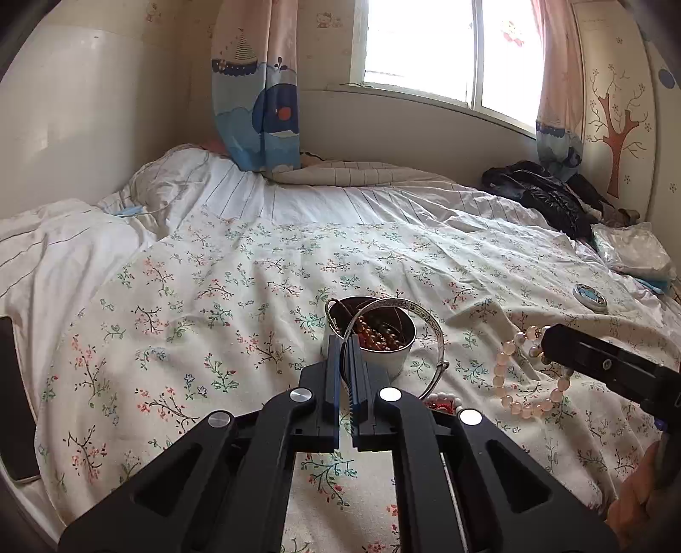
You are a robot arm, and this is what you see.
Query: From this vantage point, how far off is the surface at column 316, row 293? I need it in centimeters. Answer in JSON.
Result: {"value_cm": 38}
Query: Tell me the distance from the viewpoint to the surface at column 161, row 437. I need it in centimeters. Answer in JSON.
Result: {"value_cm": 13}
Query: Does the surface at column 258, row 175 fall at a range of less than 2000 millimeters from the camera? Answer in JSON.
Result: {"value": true}
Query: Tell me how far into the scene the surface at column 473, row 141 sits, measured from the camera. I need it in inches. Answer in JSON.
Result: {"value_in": 42}
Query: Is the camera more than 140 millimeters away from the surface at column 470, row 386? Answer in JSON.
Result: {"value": true}
